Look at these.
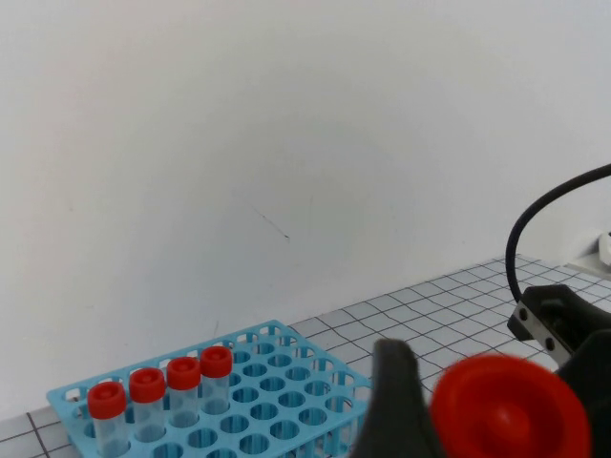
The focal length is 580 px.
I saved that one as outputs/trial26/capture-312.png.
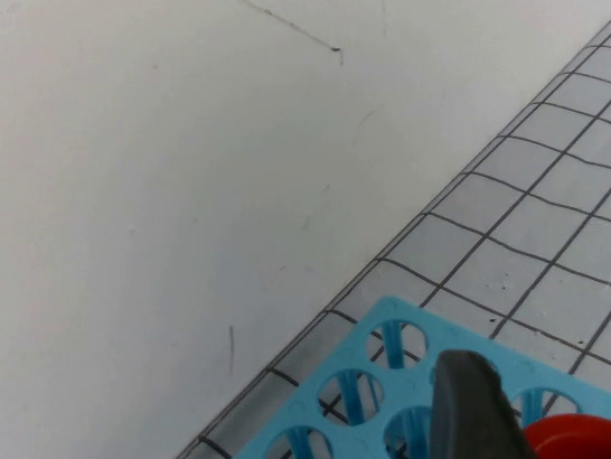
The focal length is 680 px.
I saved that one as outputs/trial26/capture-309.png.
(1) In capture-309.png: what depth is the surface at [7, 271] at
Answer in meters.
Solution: About 0.246 metres
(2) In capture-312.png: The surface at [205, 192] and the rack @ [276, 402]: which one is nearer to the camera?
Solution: The rack @ [276, 402]
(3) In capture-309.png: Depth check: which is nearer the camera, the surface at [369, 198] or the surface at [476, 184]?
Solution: The surface at [369, 198]
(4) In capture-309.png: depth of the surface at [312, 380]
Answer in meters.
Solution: About 0.300 metres
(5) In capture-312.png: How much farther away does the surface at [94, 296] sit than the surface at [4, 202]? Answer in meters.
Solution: About 0.086 metres
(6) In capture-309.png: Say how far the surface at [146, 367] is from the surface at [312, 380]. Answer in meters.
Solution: About 0.078 metres
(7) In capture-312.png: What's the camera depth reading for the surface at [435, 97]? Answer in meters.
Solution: About 0.884 metres
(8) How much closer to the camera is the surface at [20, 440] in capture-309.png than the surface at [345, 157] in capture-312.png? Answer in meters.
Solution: 0.533 metres
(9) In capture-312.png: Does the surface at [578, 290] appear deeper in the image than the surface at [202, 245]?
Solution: Yes
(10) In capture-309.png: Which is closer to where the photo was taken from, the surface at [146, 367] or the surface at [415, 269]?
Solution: The surface at [146, 367]
